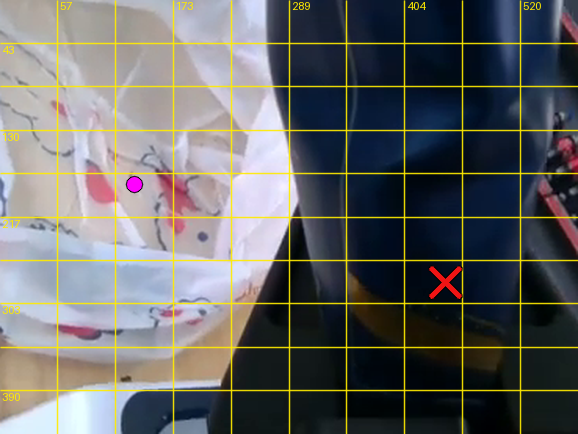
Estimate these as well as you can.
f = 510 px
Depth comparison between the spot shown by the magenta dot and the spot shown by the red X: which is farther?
The spot shown by the magenta dot
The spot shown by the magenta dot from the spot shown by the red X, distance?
31.7 cm
